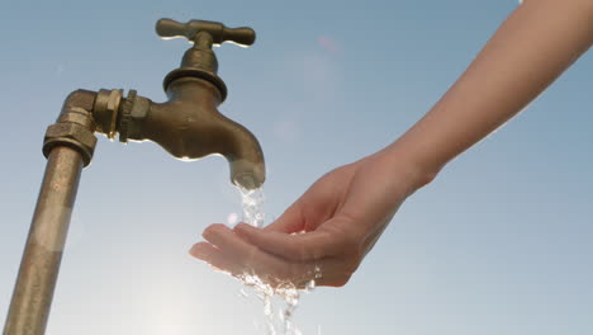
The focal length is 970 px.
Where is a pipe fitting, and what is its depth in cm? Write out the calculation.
Pixel: (74, 126)
Opposite edges: (48, 156), (85, 90)
Size in the image = sqrt((85 - 48)^2 + (156 - 90)^2) = 76 px
True size ≈ 4.8 cm
Distance from the camera = focal length * true size / size in the image = 970 * 4.8 / 76 = 61.3 cm
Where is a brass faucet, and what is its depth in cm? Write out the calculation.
Pixel: (189, 107)
Opposite edges: (156, 27), (262, 182)
Size in the image = sqrt((262 - 156)^2 + (182 - 27)^2) = 188 px
True size ≈ 13.0 cm
Distance from the camera = focal length * true size / size in the image = 970 * 13.0 / 188 = 67.1 cm
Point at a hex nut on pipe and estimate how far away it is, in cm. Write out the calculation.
Pixel: (70, 138)
Opposite edges: (46, 133), (95, 144)
Size in the image = sqrt((95 - 46)^2 + (144 - 133)^2) = 50 px
True size ≈ 3.2 cm
Distance from the camera = focal length * true size / size in the image = 970 * 3.2 / 50 = 62.1 cm
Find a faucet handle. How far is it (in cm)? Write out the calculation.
Pixel: (208, 28)
Opposite edges: (156, 26), (255, 37)
Size in the image = sqrt((255 - 156)^2 + (37 - 26)^2) = 100 px
True size ≈ 7.6 cm
Distance from the camera = focal length * true size / size in the image = 970 * 7.6 / 100 = 73.7 cm
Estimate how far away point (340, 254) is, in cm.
49.0
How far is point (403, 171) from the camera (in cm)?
49.4
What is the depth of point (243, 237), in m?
0.476
